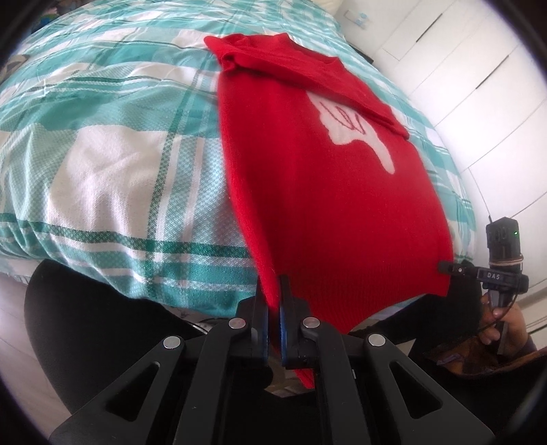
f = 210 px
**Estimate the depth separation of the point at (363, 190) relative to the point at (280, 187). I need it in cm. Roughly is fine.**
4

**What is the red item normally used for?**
It looks like a garment, which is normally worn as clothing.

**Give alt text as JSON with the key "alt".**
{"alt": "A red garment spread on a green and white plaid cloth, with black gripper parts in view."}

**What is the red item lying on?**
It is lying on a green and white plaid cloth.

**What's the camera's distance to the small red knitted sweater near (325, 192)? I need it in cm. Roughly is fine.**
16

